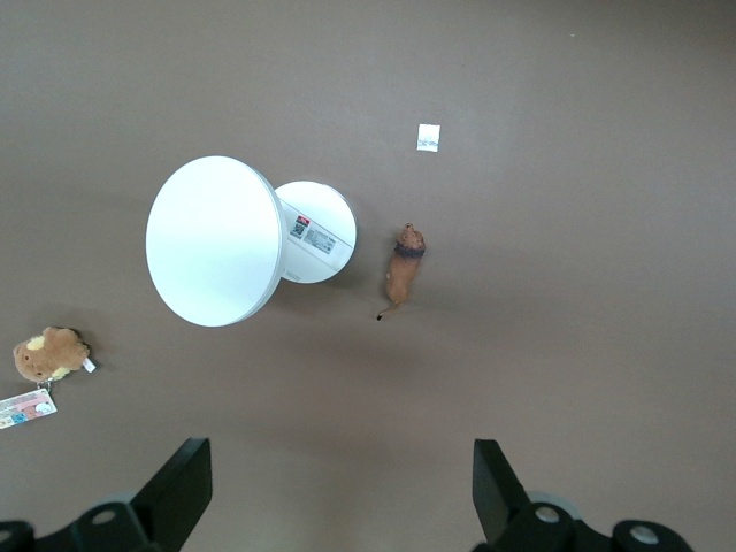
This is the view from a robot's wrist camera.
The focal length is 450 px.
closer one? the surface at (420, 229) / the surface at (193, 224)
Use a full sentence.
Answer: The surface at (420, 229) and the surface at (193, 224) differ in depth, and the closer of them is the surface at (193, 224).
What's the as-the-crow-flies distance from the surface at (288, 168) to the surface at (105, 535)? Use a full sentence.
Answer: A straight line from the surface at (288, 168) to the surface at (105, 535) would be 0.474m long.
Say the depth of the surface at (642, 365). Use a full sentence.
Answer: The distance between the lens and the surface at (642, 365) is 0.574m.
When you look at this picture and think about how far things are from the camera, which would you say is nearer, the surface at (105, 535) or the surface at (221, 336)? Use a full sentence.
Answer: Comparing the surface at (105, 535) with the surface at (221, 336), the nearer to the camera is the surface at (105, 535).
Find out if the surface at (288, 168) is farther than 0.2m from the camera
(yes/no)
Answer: Yes
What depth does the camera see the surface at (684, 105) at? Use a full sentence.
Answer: The surface at (684, 105) sits 0.508m from the camera.
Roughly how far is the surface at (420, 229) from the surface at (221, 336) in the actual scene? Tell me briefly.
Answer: Straight-line distance, the surface at (420, 229) to the surface at (221, 336): 0.289m.
